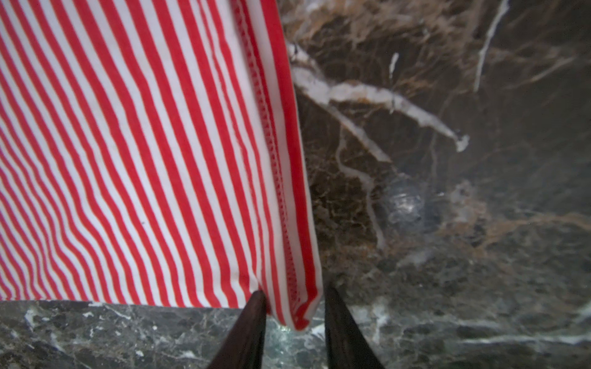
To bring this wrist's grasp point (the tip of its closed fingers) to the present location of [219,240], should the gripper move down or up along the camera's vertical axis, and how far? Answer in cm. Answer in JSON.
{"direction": "up", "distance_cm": 2.5}

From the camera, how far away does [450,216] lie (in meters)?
0.078

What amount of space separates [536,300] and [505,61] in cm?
8.7

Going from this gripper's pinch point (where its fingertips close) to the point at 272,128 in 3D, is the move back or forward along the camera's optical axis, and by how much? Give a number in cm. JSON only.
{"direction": "back", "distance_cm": 1.8}

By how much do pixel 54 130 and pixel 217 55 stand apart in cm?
8.3

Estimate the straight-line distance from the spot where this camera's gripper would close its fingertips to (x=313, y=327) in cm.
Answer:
2.5

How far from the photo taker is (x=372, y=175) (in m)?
0.078

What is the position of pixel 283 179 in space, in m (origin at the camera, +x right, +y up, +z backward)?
(-0.005, 0.001, -0.081)

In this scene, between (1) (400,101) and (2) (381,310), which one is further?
(2) (381,310)

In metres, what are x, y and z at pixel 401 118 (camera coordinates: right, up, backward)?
(0.036, 0.020, -0.070)

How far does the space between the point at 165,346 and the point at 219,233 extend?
10.2 centimetres

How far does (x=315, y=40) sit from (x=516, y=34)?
0.057 meters

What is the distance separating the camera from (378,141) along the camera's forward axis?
2.90 inches

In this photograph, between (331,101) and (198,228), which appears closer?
(331,101)

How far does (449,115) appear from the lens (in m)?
0.068

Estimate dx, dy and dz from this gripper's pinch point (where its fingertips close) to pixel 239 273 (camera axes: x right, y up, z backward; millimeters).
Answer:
(-26, 10, -6)

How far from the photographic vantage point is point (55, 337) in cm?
15.5

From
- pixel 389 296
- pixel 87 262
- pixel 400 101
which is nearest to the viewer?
pixel 400 101

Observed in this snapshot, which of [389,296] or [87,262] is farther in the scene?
[87,262]

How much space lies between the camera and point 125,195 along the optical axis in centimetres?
9.6

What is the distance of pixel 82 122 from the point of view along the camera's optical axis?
0.088m

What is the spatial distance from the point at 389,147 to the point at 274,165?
0.139ft

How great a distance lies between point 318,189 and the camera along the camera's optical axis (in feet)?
0.273

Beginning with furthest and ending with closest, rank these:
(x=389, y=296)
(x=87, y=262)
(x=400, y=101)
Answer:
1. (x=87, y=262)
2. (x=389, y=296)
3. (x=400, y=101)

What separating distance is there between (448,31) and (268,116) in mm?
60

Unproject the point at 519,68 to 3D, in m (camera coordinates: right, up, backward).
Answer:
(0.066, 0.032, -0.061)

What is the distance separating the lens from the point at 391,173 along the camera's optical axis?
76 mm
